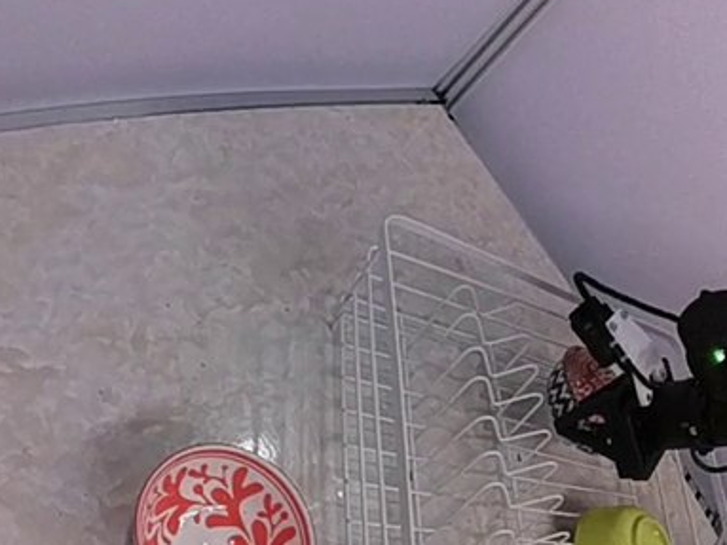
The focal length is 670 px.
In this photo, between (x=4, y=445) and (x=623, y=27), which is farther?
(x=623, y=27)

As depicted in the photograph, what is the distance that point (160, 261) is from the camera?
0.52 metres

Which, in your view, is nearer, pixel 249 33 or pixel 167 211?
pixel 167 211

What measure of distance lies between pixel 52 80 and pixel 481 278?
492 millimetres

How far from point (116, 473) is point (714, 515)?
74.6cm

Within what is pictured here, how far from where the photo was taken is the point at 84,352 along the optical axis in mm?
439

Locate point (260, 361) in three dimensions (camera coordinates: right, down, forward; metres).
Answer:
(-0.080, 0.070, 0.519)

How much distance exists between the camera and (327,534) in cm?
46.3

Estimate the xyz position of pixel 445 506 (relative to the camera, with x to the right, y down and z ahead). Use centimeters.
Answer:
(6.9, 19.5, 53.6)

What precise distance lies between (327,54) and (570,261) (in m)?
0.44

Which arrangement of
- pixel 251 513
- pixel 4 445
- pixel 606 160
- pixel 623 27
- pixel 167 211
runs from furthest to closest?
1. pixel 606 160
2. pixel 623 27
3. pixel 167 211
4. pixel 251 513
5. pixel 4 445

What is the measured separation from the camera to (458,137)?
2.963 ft

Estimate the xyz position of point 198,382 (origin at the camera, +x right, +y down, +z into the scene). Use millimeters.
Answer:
(-121, 80, 478)

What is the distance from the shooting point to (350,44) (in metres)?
0.76

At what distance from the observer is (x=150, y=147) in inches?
22.94

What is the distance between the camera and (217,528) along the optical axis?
1.331 feet

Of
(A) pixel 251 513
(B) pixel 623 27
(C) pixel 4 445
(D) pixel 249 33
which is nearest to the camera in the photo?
(C) pixel 4 445

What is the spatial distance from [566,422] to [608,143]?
17.56 inches

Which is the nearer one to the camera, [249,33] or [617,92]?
[249,33]

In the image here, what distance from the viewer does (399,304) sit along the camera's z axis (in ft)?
2.10

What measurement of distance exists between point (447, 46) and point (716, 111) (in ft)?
1.22

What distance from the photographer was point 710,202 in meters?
0.76

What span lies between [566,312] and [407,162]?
269mm
